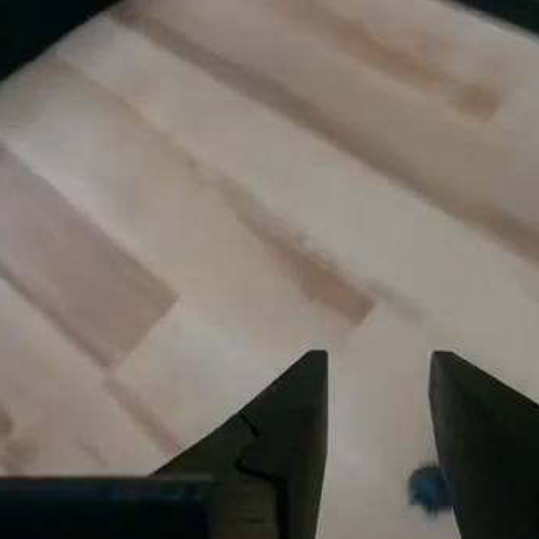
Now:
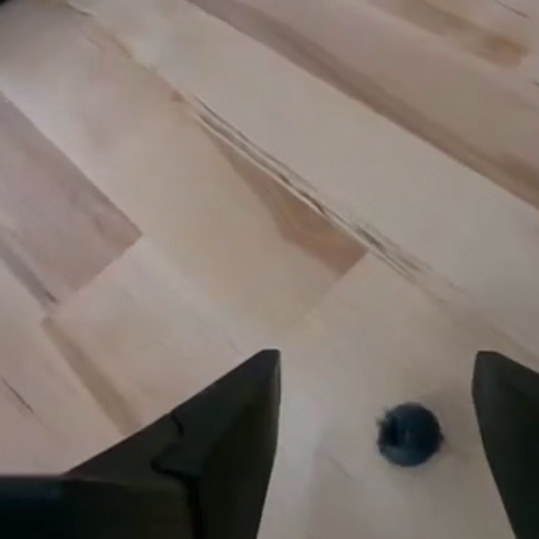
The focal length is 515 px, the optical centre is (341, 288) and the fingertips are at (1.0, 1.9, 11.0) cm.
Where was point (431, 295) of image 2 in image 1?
[433, 340]
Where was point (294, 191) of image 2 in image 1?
[305, 250]
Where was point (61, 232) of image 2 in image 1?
[104, 298]
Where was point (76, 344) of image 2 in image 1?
[136, 402]
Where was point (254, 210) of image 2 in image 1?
[273, 269]
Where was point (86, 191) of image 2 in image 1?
[121, 258]
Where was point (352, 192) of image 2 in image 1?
[357, 248]
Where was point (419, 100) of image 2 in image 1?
[408, 156]
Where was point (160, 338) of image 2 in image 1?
[208, 392]
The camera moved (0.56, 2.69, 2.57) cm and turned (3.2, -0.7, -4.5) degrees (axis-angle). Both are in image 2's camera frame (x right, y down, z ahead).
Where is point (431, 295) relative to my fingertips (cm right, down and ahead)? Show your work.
Match in image 1: (433, 340)
Lens distortion: small
Without the rotation = (433, 340) rotated by (-3.2, 0.7, 4.5) degrees = (435, 377)
Parallax in y = 377 − 295 = 82 px
Pixels from centre = 377 − 288 = 89 px
Depth = (focal length × move down − pixels from centre × move ahead) ÷ parallax = (515 × 2.69 − 89 × 2.57) ÷ 82 = (1385.35 − 228.73) ÷ 82 = 1156.62 ÷ 82 = 14.1 cm
Right of the camera = (x − centre x) × depth ÷ focal length = (431 − 341) × 14.1 ÷ 515 = 2.5 cm
Down from the camera = (y − centre y) × depth ÷ focal length = (295 − 288) × 14.1 ÷ 515 = 0.2 cm
From the fingertips = (right, down, depth) − fingertips = (2.5, 0.2, 14.1) − (1.0, 1.9, 11.0) = (1.5, -1.7, 3.1) cm
Would closing now pinch that exact spot? no
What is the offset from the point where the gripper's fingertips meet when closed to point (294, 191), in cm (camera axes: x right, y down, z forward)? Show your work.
Match in image 1: (305, 250)
Lens distortion: small
Without the rotation = (305, 250) rotated by (-3.2, 0.7, 4.5) degrees = (313, 276)
Parallax in y = 276 − 191 = 85 px
Pixels from centre = 276 − 288 = -12 px
Depth = (focal length × move down − pixels from centre × move ahead) ÷ parallax = (515 × 2.69 − (-12) × 2.57) ÷ 85 = (1385.35 − (-30.84)) ÷ 85 = 1416.19 ÷ 85 = 16.7 cm
Right of the camera = (x − centre x) × depth ÷ focal length = (294 − 341) × 16.7 ÷ 515 = -1.5 cm
Down from the camera = (y − centre y) × depth ÷ focal length = (191 − 288) × 16.7 ÷ 515 = -3.1 cm
From the fingertips = (right, down, depth) − fingertips = (-1.5, -3.1, 16.7) − (1.0, 1.9, 11.0) = (-2.5, -5.0, 5.7) cm
Would closing now pinch that exact spot? no
